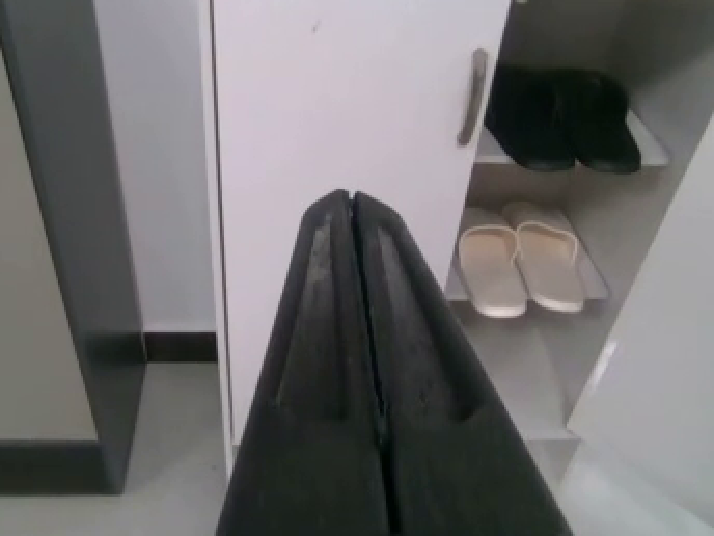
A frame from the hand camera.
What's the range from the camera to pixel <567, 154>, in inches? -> 28.7 inches
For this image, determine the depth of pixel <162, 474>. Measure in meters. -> 1.040 meters
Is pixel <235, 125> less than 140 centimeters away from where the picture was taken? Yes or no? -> yes
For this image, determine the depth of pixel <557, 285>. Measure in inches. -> 34.8 inches
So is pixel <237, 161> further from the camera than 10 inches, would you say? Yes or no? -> yes
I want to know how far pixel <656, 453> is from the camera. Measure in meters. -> 0.915 meters
